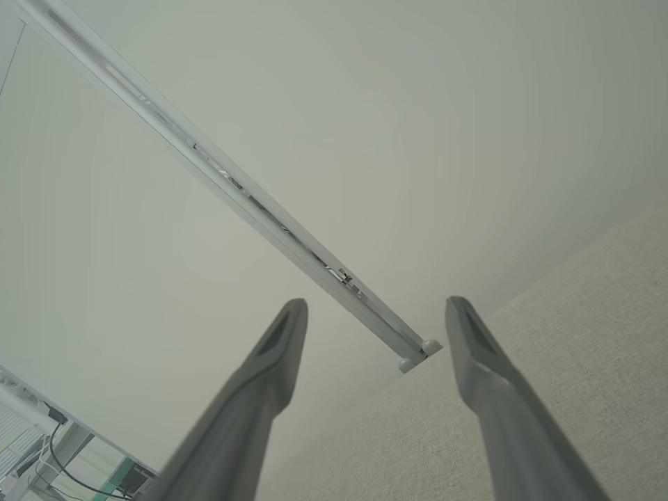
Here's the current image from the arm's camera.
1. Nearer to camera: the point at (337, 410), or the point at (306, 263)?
point at (306, 263)
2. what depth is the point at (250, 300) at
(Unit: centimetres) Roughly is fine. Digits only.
80
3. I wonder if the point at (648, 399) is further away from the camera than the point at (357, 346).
No
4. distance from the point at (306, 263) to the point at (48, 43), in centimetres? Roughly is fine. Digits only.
62
